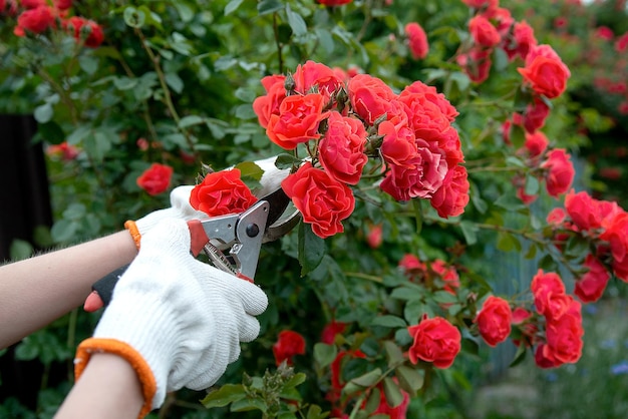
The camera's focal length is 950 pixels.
- camera depth of the red rose at <319, 199> (inches): 32.0
- the green leaf at <309, 249> depth (from camera) (inches): 34.3
- shallower of point <193, 296> and point <483, 6>: point <193, 296>
